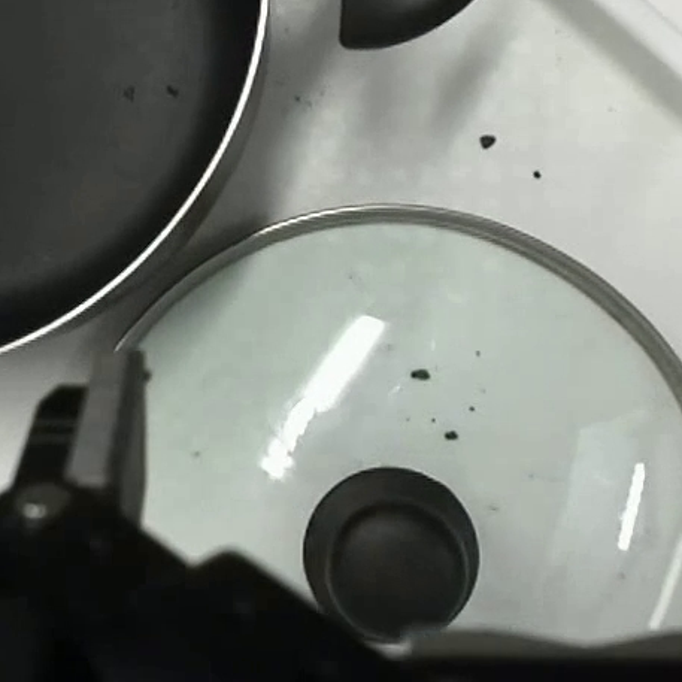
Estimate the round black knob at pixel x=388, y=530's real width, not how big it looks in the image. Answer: 5.8 centimetres
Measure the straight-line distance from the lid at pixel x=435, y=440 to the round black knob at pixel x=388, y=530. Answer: 6.1 centimetres
